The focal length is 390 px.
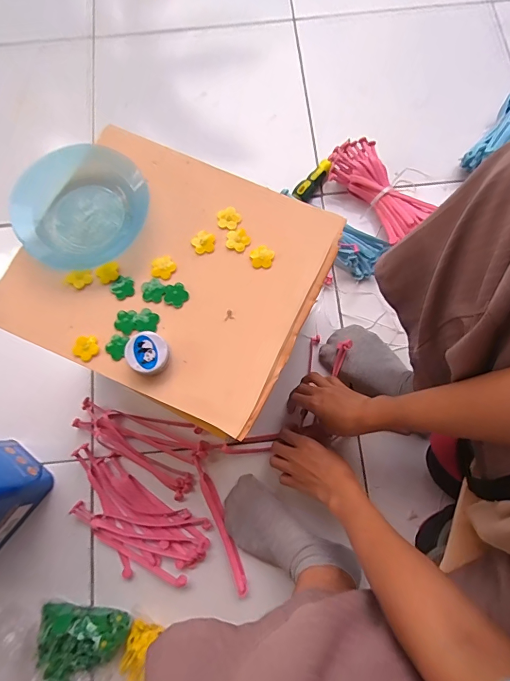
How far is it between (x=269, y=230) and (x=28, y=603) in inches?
22.66

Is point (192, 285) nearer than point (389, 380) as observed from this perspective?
Yes

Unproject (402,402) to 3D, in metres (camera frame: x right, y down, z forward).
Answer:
(0.155, 0.065, 0.410)

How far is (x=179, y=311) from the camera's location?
1.224 ft

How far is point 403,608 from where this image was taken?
29.2 centimetres

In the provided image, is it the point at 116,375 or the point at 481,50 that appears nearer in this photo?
the point at 116,375

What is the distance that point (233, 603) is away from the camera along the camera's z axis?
533 mm

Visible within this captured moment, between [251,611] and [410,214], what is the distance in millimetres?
624

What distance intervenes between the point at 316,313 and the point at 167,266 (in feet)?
0.994

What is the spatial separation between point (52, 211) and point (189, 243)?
5.52 inches

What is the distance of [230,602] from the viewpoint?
53.4 centimetres

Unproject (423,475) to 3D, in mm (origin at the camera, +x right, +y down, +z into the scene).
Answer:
(241, 192, 556)

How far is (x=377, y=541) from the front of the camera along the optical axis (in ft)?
1.169

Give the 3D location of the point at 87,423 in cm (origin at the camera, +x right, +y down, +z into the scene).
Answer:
(-24.8, 12.3, 57.6)

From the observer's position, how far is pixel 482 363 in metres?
0.349

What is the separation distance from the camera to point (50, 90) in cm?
80.8

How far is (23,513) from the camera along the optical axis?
51.7cm

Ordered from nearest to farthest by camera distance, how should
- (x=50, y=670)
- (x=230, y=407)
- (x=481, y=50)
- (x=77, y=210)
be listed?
1. (x=230, y=407)
2. (x=77, y=210)
3. (x=50, y=670)
4. (x=481, y=50)

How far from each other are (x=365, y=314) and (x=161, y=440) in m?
0.368

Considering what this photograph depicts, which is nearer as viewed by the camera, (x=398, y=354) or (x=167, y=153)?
(x=167, y=153)

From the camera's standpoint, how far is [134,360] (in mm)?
344

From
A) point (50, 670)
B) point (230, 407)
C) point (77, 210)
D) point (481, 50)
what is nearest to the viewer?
point (230, 407)

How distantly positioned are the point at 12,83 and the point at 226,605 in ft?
3.358
